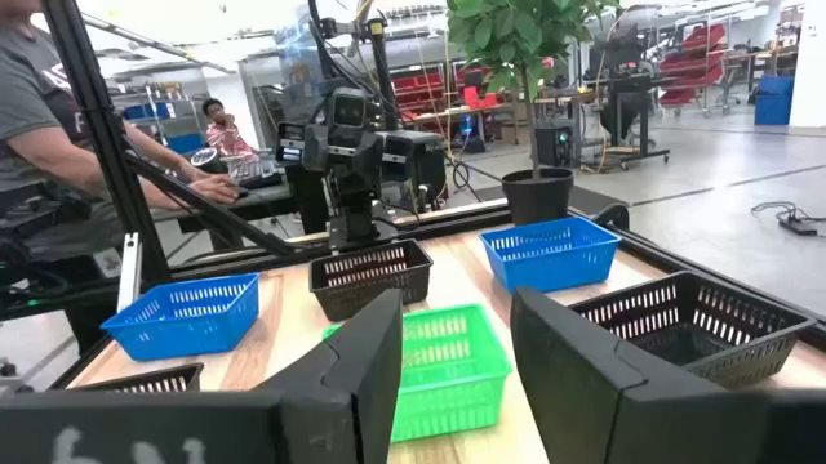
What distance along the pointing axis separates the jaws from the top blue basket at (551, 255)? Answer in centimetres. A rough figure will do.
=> 37 centimetres.
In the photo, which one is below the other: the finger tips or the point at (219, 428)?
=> The point at (219, 428).
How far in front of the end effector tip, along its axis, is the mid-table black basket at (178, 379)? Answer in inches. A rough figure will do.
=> 8 inches.
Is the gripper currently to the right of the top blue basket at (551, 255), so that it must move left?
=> Nope.
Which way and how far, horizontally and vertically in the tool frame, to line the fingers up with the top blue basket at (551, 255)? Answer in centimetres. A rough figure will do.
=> Right: 15 centimetres and down: 15 centimetres.
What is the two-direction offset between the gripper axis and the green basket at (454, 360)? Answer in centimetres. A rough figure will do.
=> Right: 3 centimetres and down: 20 centimetres.
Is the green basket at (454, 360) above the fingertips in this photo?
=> Nope.
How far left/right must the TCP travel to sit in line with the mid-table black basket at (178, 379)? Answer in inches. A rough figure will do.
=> Left: 9 inches.
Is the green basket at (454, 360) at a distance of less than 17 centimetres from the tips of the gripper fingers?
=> Nope.
